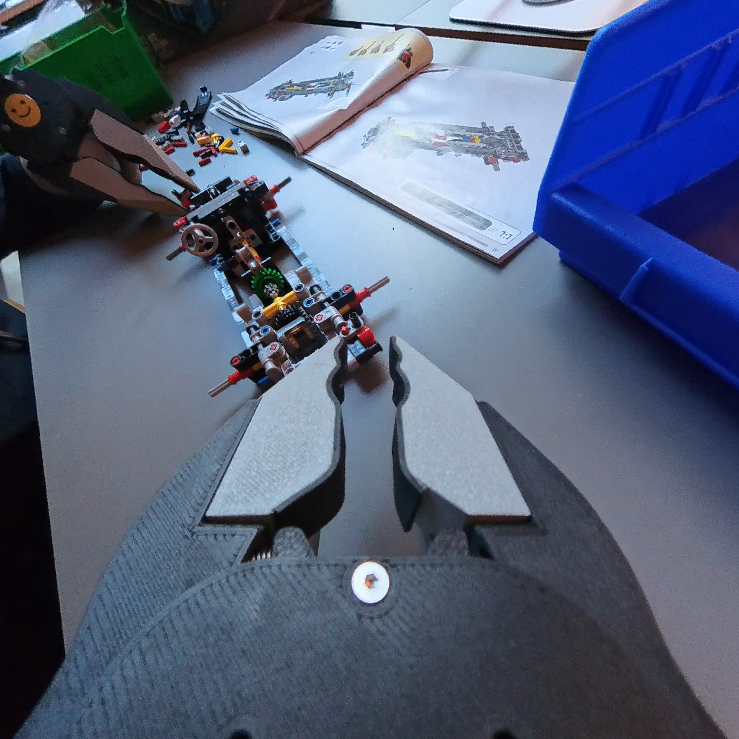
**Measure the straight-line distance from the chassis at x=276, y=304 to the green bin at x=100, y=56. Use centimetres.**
58.9

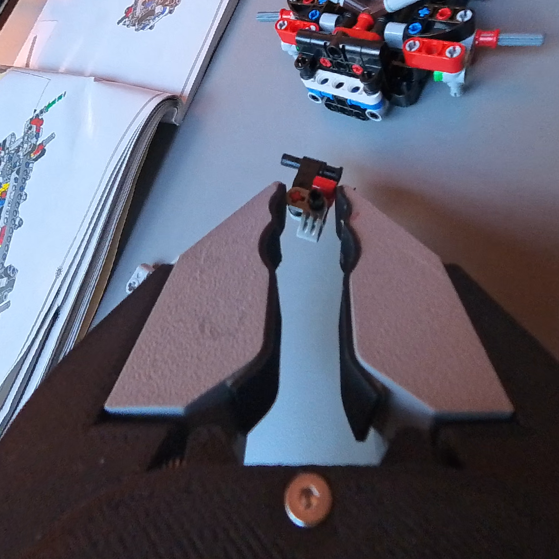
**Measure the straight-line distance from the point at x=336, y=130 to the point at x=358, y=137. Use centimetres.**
1.2

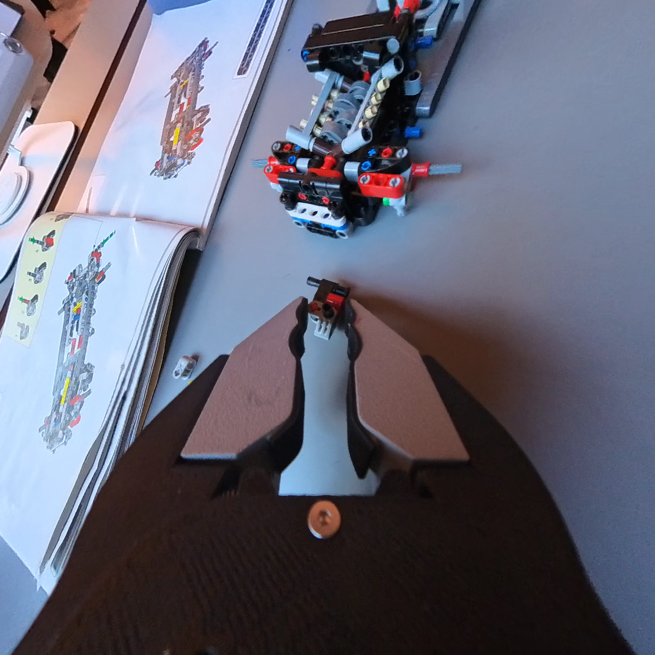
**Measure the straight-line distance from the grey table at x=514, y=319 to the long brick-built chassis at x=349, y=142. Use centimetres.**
11.4

